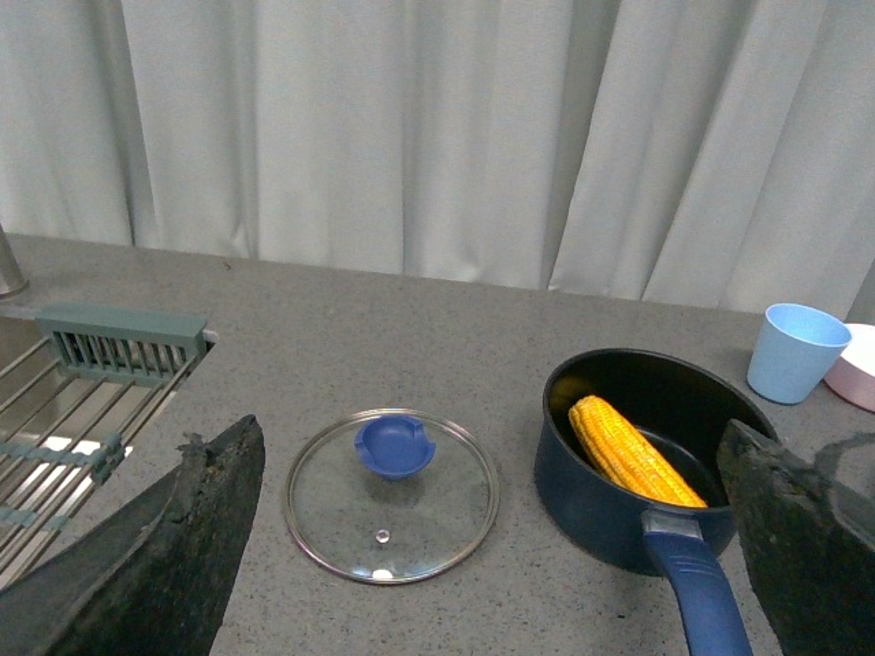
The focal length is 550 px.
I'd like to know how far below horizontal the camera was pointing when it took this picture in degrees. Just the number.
33

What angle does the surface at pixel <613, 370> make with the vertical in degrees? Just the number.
5

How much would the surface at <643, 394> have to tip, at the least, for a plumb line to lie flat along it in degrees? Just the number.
2

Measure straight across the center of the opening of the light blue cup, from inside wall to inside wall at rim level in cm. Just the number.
6.8

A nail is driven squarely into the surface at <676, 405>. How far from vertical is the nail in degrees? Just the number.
89

